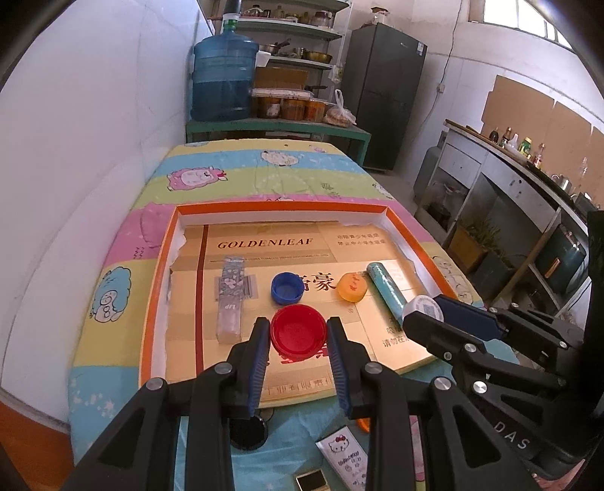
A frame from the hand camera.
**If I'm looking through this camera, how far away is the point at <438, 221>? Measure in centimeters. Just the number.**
132.9

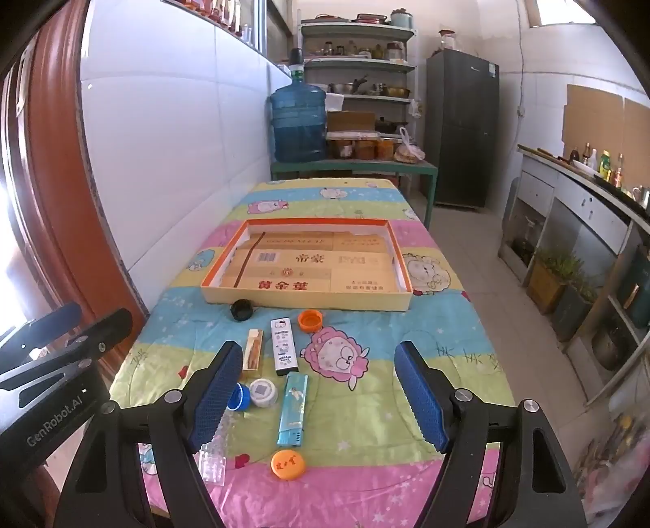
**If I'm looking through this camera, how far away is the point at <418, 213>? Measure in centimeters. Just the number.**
190.2

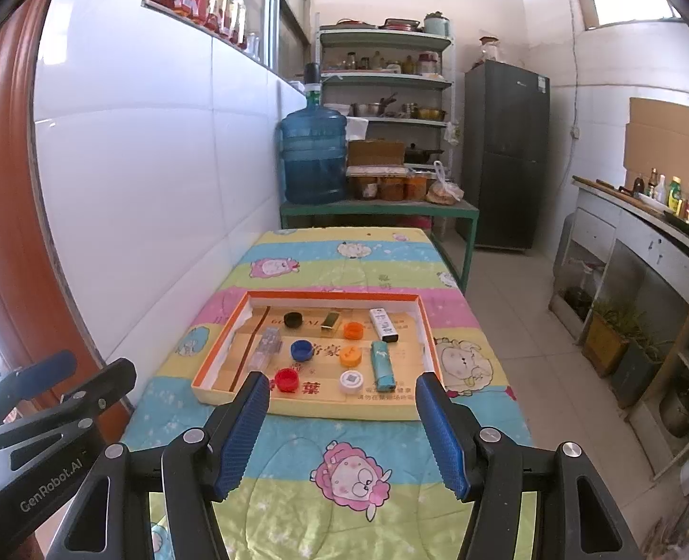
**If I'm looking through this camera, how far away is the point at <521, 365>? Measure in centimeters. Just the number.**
103.7

